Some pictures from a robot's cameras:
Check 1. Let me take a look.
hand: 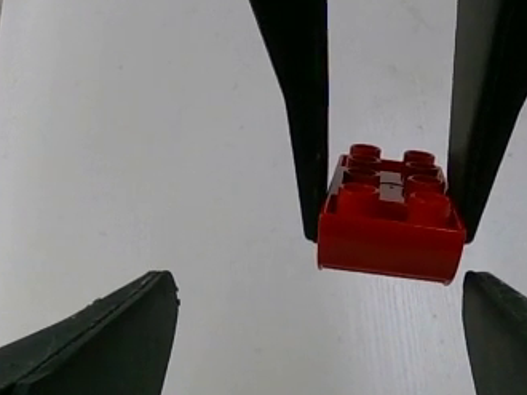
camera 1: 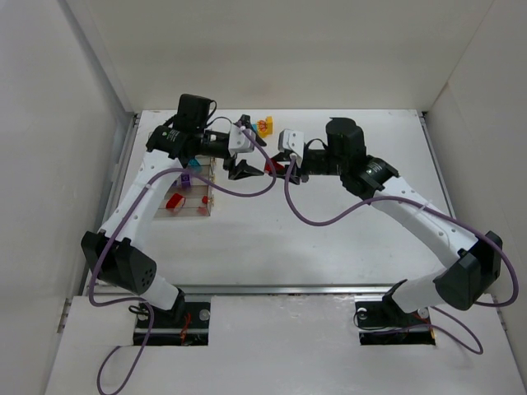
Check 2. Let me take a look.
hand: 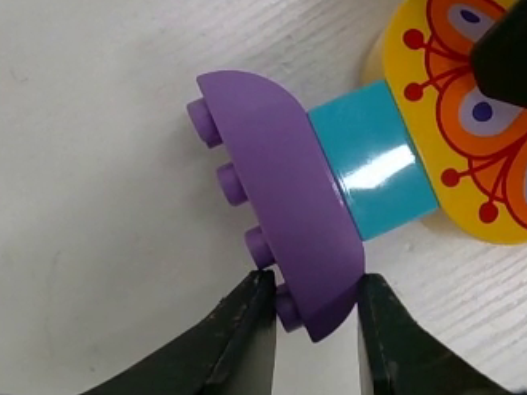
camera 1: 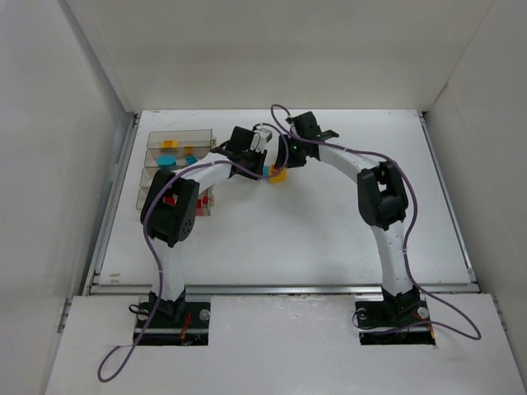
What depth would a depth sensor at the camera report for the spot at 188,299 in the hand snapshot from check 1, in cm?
52.4 cm
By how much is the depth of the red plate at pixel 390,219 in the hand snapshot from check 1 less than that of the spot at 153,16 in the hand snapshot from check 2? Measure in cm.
3.0 cm
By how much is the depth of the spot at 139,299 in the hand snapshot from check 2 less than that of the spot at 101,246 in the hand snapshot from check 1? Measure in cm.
40.1 cm
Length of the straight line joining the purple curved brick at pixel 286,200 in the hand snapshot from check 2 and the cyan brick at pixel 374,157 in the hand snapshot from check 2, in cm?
2.1 cm
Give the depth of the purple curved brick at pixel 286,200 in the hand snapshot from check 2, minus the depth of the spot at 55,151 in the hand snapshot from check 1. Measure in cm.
-51.3 cm
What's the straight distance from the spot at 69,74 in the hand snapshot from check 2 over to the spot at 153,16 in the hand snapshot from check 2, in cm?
2.7 cm
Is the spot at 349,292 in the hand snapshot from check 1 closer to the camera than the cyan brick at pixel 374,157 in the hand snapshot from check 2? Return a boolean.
false
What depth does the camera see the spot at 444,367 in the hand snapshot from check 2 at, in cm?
8.5 cm
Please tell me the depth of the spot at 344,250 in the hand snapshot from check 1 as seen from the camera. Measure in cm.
14.3 cm
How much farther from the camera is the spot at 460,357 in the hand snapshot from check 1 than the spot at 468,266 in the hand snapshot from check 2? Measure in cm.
23.4 cm
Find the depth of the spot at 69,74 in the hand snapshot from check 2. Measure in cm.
17.0 cm
